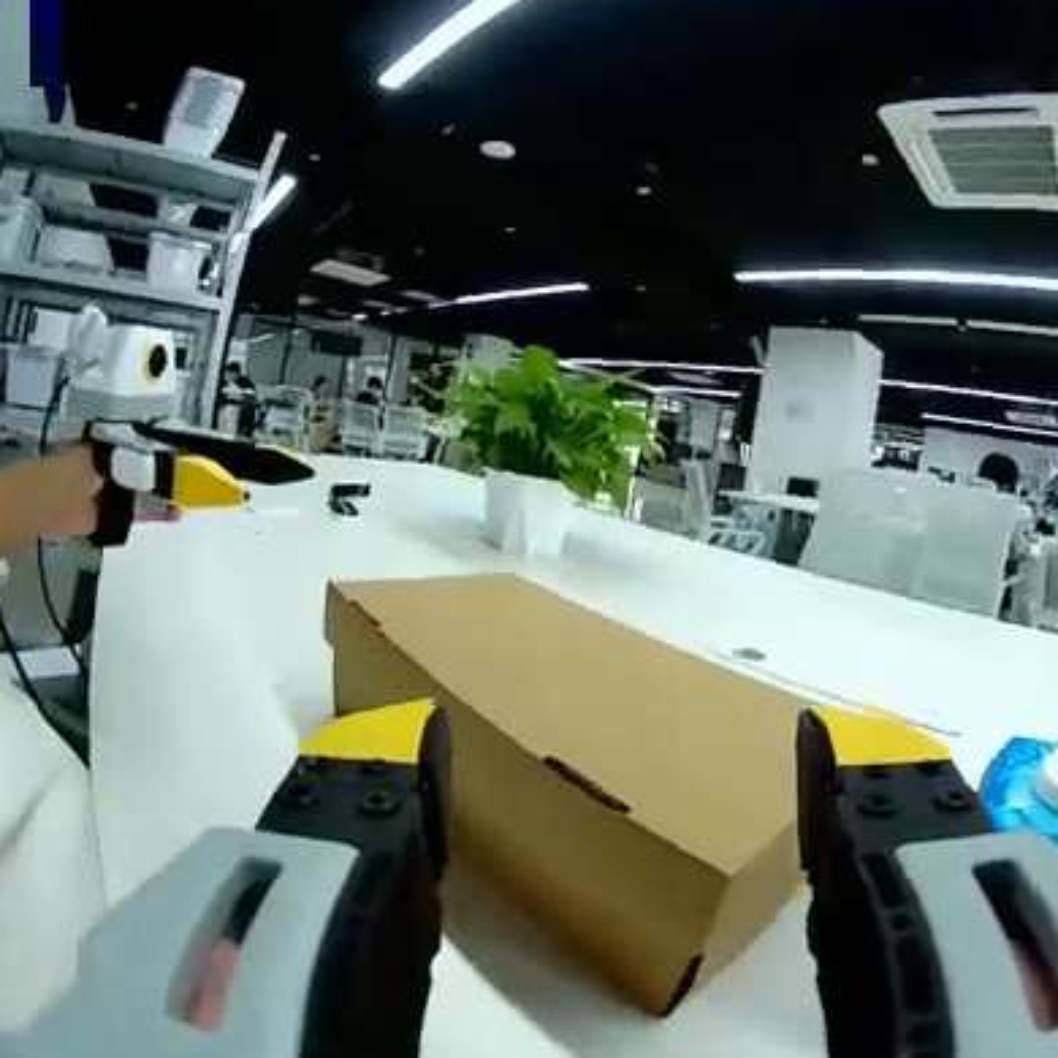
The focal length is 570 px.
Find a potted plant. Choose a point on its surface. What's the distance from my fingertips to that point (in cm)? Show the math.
Where the fingertips would meet: pixel (652, 688), depth: about 12.8 cm
Potted plant: pixel (554, 438), depth: about 87.4 cm
Forward = object depth - fingertip depth = 87.4 - 12.8 = 74.6 cm
Right of the fingertips: about -8.8 cm
Down from the fingertips: about -8.2 cm
Total distance = sqrt(forward^2 + right^2 + down^2) = sqrt(74.6^2 + (-8.8)^2 + (-8.2)^2) = 75.6 cm
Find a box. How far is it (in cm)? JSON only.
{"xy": [622, 763], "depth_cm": 18.6}
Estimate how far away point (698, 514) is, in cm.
315.0
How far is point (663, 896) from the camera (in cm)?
14.1
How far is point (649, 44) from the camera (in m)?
2.069
